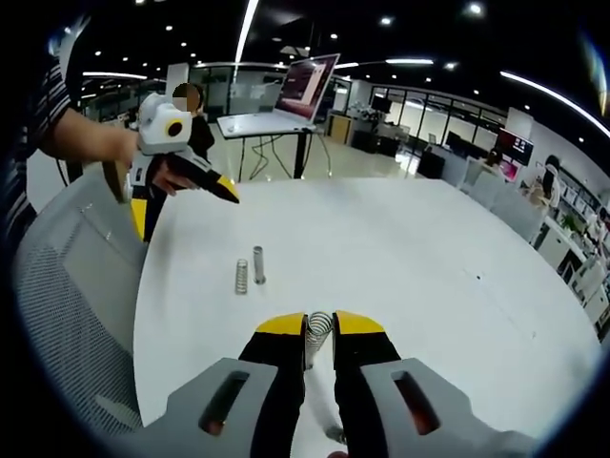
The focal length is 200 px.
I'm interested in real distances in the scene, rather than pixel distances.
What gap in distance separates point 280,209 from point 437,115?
578.3cm

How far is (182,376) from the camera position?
13.3 cm

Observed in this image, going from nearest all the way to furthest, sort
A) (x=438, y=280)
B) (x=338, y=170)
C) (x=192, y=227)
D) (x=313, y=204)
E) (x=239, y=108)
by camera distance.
(x=438, y=280) → (x=192, y=227) → (x=313, y=204) → (x=338, y=170) → (x=239, y=108)

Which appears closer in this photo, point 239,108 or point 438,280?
point 438,280

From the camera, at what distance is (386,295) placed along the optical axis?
0.889 ft

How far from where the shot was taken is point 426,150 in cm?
395.4

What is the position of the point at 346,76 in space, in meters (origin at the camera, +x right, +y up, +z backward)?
(1.023, 4.563, -4.846)

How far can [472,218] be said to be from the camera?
576 millimetres

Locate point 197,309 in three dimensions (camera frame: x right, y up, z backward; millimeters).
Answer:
(-143, -103, -208)

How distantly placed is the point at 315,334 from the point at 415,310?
0.678 ft

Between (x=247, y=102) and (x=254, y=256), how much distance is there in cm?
564.9

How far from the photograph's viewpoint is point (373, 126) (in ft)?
14.784

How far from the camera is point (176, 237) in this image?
309 mm

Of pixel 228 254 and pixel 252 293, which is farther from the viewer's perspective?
pixel 228 254

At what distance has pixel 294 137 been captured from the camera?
13.603 feet

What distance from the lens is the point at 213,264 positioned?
0.900ft

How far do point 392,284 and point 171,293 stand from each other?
32.6 cm

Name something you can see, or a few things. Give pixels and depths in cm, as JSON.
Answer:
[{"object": "spring", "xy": [319, 329], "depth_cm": 11.5}]
